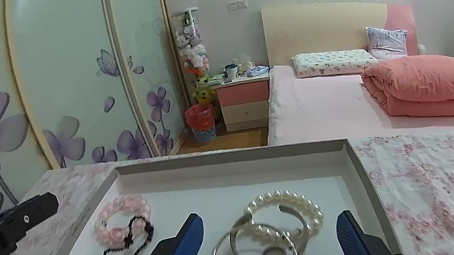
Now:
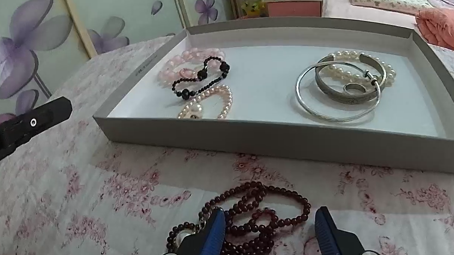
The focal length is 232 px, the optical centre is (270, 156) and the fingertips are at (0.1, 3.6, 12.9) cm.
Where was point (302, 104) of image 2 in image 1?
out of view
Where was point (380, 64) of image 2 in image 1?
[302, 211]
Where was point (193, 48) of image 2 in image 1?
[124, 193]
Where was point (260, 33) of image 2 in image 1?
[184, 174]
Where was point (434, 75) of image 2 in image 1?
[367, 200]
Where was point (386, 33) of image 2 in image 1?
[317, 152]
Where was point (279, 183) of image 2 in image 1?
out of view
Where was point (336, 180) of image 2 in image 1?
out of view
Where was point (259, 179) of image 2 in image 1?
out of view
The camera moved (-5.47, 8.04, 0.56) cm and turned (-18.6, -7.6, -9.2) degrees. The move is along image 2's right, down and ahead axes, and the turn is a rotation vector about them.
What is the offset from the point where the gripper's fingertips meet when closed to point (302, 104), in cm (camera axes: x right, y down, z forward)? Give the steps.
In image 1: out of view, so can't triangulate
Depth by eye ~ 18.3 cm
Right of the camera = (x - centre x) * depth / focal length = (302 - 270) * 18.3 / 232 = 2.5 cm
Down from the camera = (y - centre y) * depth / focal length = (104 - 156) * 18.3 / 232 = -4.1 cm
Offset = (right, down, depth) - fingertips = (2.5, -4.1, 18.3) - (0.1, 3.6, 12.9) = (2.4, -7.7, 5.4) cm
Between the fingers? no
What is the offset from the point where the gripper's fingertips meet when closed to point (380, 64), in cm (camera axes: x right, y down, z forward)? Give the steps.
In image 1: (302, 211)
Lens distortion: too large to triangulate
Depth by eye ~ 19.2 cm
Right of the camera ~ 10.6 cm
Down from the camera ~ -8.8 cm
Offset = (right, down, depth) - fingertips = (10.6, -8.8, 19.2) - (0.1, 3.6, 12.9) = (10.5, -12.4, 6.3) cm
Between the fingers? no
